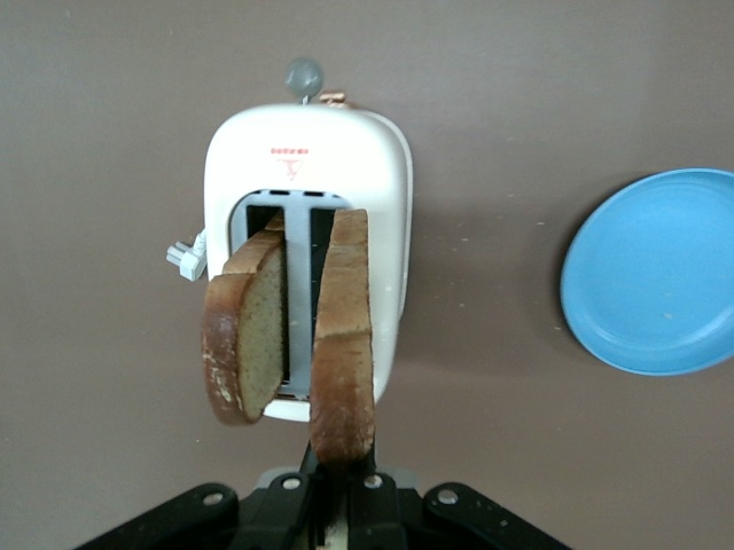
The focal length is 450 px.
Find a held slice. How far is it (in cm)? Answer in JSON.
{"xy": [344, 344], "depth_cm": 13.3}
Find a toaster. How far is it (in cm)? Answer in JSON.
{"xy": [379, 229], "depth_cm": 28.1}
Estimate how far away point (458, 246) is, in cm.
43.9
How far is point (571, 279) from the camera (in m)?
0.422
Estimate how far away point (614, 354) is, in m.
0.439
